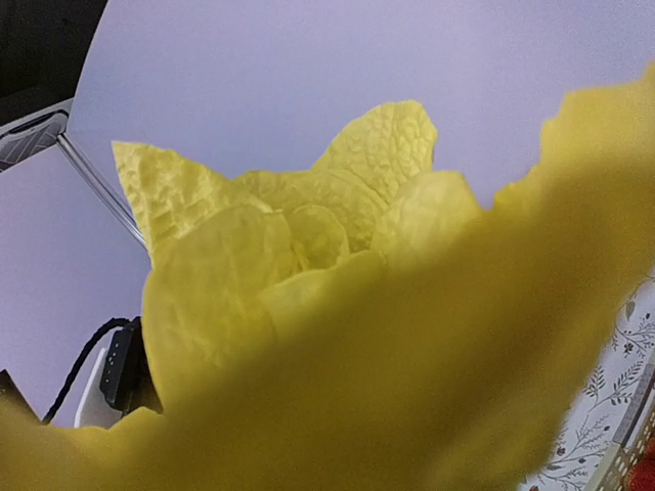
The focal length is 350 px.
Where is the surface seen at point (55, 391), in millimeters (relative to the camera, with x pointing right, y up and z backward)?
(-518, -279, -480)

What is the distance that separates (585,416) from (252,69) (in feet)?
2.21

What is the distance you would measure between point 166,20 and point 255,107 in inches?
9.81

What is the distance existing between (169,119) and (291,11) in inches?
12.64

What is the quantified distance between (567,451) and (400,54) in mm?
546

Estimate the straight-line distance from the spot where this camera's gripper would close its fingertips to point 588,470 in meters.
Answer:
0.36

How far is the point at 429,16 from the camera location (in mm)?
392

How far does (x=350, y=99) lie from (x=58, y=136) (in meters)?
0.77

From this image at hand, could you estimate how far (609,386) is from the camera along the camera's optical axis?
292 mm

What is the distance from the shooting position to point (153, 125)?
2.051ft

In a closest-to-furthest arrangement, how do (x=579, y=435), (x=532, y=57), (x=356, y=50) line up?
(x=579, y=435)
(x=532, y=57)
(x=356, y=50)

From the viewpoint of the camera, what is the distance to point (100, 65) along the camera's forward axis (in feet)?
1.90

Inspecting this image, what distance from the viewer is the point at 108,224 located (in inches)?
29.21

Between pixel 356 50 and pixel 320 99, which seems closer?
pixel 356 50

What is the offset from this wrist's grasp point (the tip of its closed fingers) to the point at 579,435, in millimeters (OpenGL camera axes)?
(279, -161, -186)

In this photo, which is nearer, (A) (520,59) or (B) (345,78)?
(A) (520,59)

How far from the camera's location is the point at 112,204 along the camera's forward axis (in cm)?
75.6

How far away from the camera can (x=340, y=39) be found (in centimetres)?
44.7

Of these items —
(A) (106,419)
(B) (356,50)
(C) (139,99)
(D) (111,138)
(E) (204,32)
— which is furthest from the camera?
(D) (111,138)

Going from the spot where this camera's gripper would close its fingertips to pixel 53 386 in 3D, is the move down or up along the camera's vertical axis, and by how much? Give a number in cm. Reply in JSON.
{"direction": "down", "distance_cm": 21.9}

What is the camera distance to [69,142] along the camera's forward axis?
709mm

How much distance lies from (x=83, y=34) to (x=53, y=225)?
7.037 feet

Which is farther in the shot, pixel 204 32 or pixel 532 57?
pixel 204 32

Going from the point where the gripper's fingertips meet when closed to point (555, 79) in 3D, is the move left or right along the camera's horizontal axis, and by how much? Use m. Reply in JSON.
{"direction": "right", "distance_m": 0.311}

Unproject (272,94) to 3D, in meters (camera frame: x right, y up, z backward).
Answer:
(-0.091, 0.241, -0.525)

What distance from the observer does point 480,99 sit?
430 millimetres

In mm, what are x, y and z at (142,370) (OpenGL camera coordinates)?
(-102, -69, -164)
